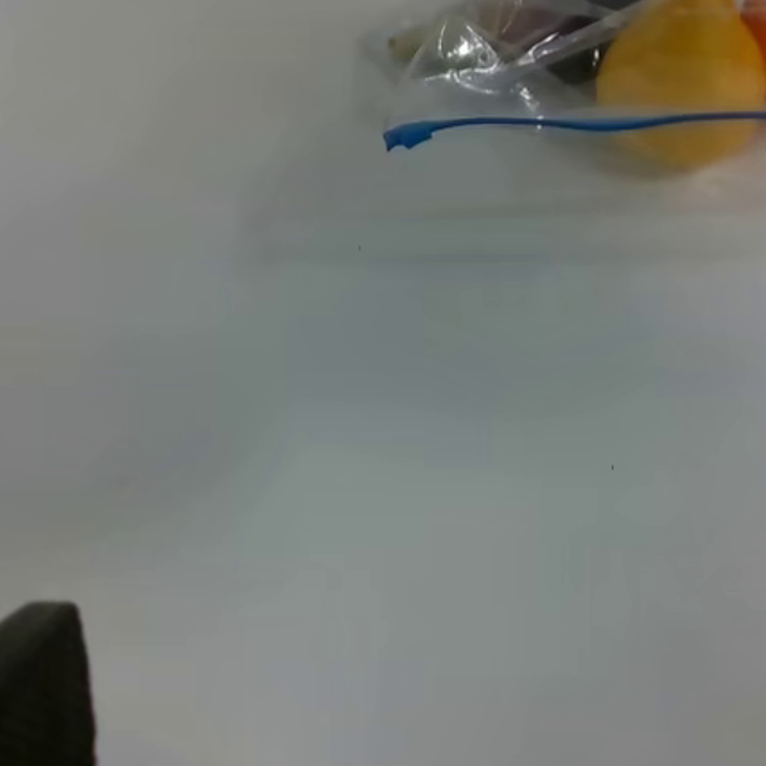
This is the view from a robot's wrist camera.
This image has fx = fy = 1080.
- Tell me the along-axis distance from the gripper's tips to the bag near <639, 63>. Give it in millimetres. Leave out the unit.
= 418
- Which way is the bag near <639, 63> from the gripper, left or right?
= right
- Wrist camera view: which way, up or down, to aim the gripper at the bag near <639, 63>?
= up
